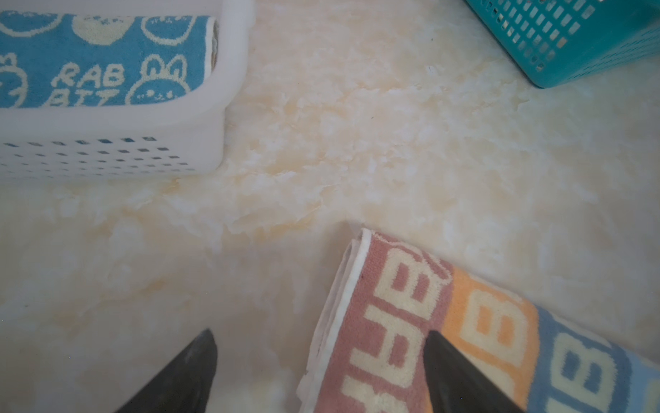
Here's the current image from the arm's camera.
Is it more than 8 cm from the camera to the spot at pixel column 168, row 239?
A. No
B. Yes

B. Yes

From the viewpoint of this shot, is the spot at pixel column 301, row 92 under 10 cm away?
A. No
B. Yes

A. No

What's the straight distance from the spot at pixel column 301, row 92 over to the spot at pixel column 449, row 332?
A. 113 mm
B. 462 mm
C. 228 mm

C. 228 mm

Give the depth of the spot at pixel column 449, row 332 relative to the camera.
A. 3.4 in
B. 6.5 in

B. 6.5 in

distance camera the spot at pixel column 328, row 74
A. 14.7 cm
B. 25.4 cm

B. 25.4 cm

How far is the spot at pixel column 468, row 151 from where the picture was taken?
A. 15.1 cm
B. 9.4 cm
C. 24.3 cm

C. 24.3 cm

